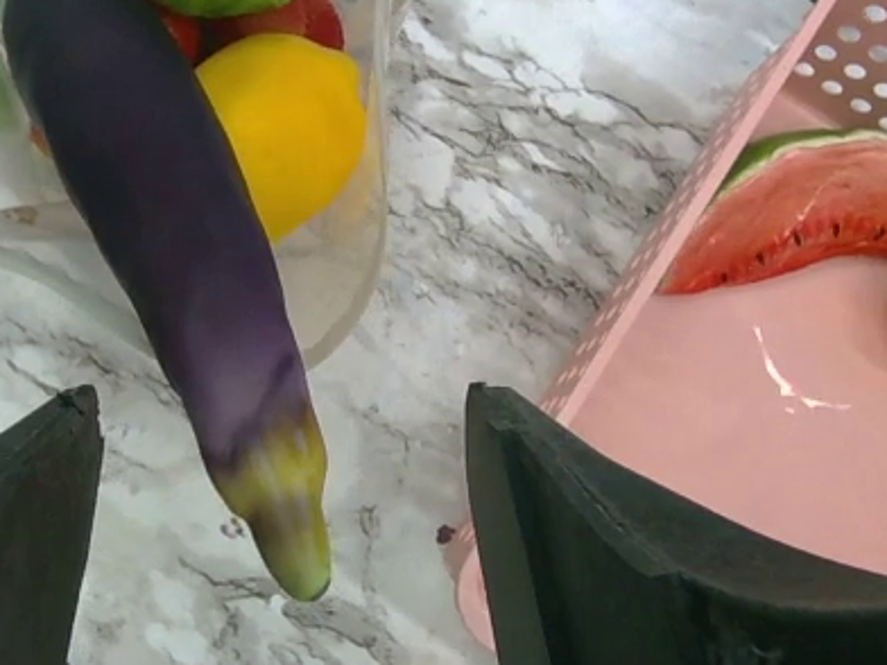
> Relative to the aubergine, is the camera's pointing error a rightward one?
yes
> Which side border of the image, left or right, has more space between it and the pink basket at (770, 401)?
left
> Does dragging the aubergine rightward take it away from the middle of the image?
no
